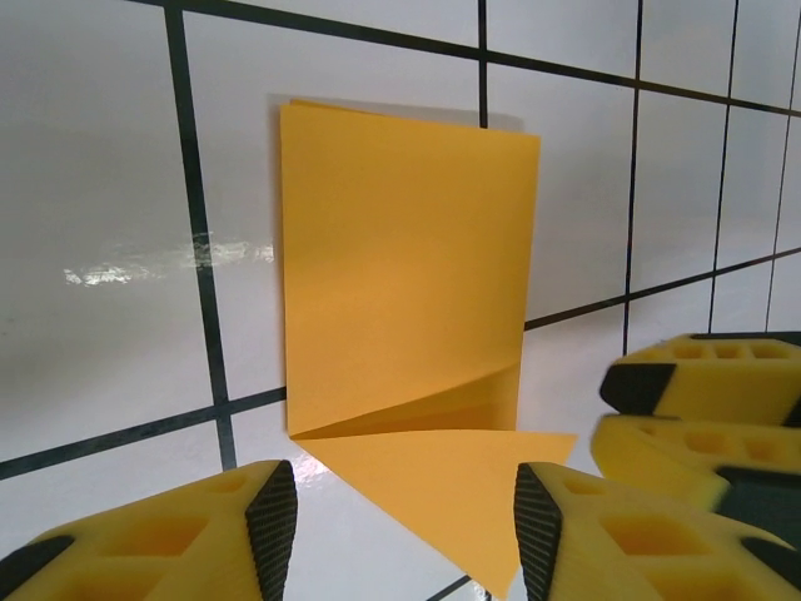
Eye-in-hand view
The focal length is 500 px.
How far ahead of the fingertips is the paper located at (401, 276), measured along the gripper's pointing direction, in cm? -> 7.9 cm
